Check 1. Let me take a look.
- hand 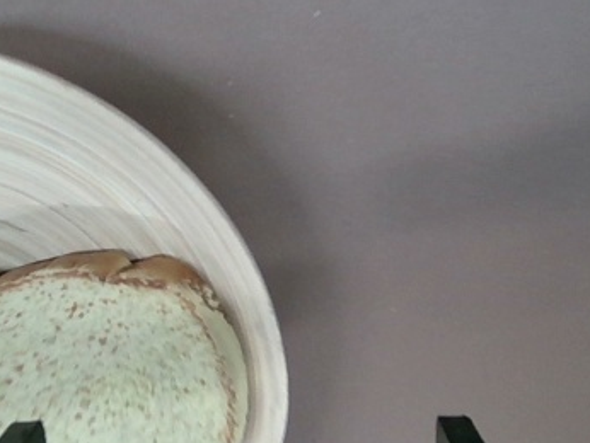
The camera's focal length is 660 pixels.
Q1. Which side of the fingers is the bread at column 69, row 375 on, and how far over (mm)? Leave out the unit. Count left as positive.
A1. 76

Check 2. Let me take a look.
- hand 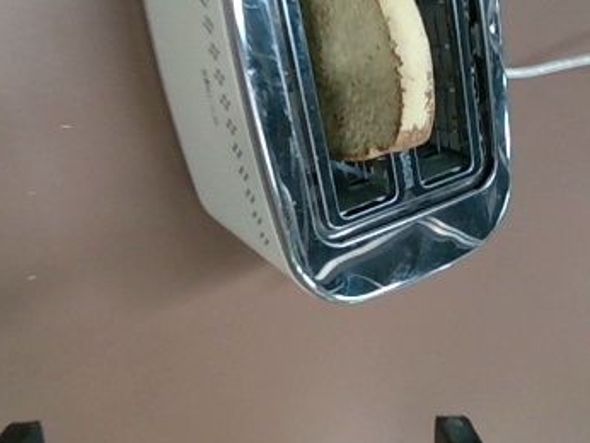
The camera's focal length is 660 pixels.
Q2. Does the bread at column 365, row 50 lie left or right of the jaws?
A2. right

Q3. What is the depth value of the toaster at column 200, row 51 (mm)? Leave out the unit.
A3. 353

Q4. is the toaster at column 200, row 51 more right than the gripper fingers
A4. No.

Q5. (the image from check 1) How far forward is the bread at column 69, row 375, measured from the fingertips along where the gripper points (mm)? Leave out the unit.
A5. 102

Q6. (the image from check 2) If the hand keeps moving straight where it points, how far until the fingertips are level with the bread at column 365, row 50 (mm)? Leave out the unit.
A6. 154

